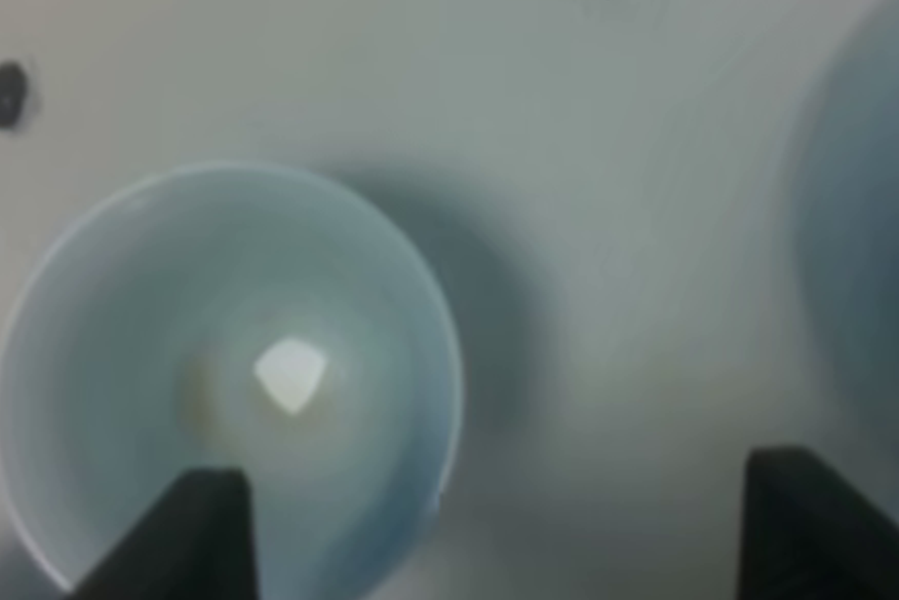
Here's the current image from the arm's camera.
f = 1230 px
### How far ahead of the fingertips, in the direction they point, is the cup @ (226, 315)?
Approx. 6 centimetres.

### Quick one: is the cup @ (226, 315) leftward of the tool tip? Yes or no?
Yes.

